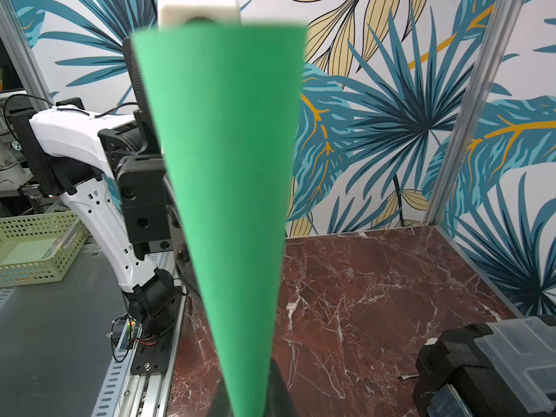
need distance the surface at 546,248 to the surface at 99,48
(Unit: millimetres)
988 millimeters

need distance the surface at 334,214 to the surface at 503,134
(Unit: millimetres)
415 millimeters

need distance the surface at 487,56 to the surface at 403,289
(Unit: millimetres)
514 millimeters

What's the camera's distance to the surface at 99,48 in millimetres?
551 millimeters

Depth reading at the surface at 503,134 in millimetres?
660 millimeters

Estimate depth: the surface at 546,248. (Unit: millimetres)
589 millimeters

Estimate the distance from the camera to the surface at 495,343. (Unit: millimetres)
369 millimeters

